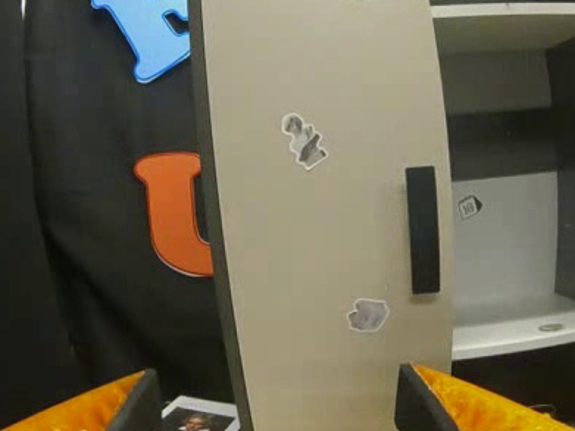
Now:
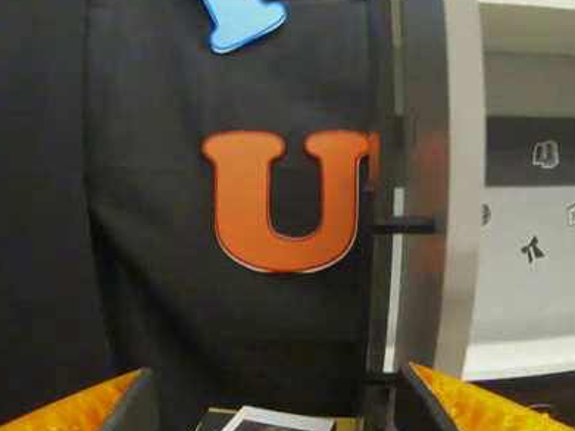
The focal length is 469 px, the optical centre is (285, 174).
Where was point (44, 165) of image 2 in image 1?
[1, 194]
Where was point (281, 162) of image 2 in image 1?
[201, 178]
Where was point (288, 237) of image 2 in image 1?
[212, 244]
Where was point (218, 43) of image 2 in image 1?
[141, 75]
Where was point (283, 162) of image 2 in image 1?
[202, 178]
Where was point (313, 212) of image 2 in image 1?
hidden
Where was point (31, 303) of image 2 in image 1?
[0, 313]
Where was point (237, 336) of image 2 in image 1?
[184, 335]
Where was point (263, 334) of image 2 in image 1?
[207, 333]
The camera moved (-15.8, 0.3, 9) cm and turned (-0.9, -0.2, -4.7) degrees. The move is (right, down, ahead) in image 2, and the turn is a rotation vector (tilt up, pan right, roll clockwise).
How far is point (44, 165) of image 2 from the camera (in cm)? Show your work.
In image 1: (1, 194)
Lens distortion: too large to triangulate
Depth ≈ 76.1 cm
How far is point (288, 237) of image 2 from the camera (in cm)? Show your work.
In image 1: (212, 244)
Lens distortion: too large to triangulate
Depth ≈ 88.0 cm
